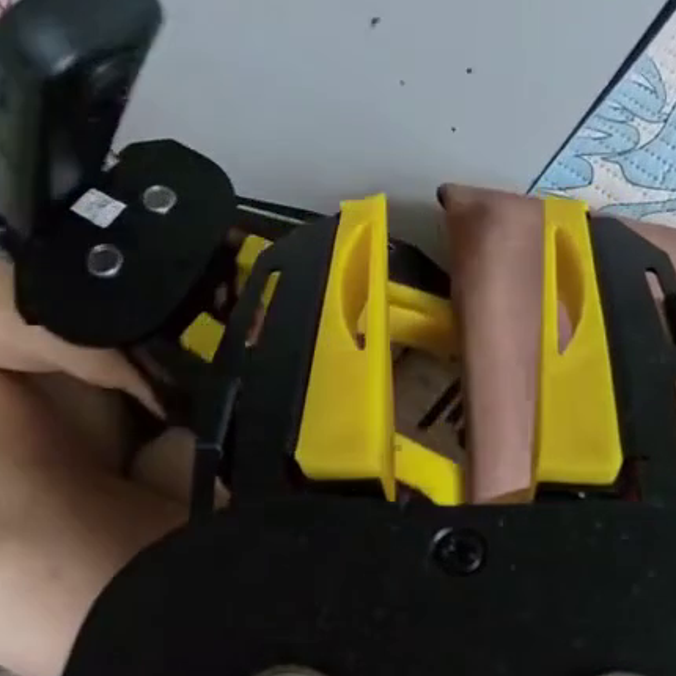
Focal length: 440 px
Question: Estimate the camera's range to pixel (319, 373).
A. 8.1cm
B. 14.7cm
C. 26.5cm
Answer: A

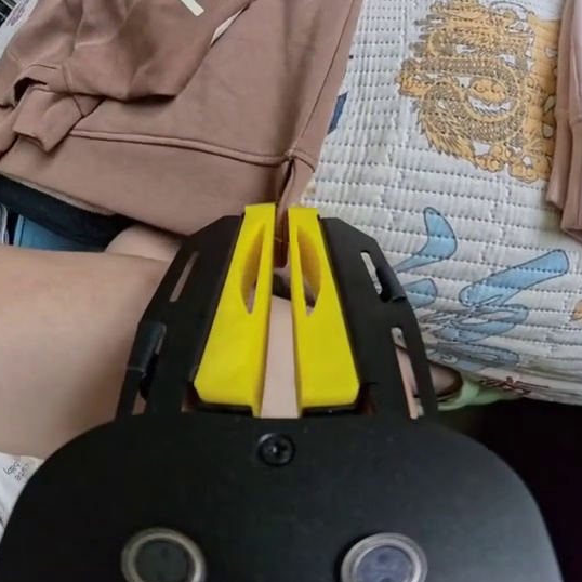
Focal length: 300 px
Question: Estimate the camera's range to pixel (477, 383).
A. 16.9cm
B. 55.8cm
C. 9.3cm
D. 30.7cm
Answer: D

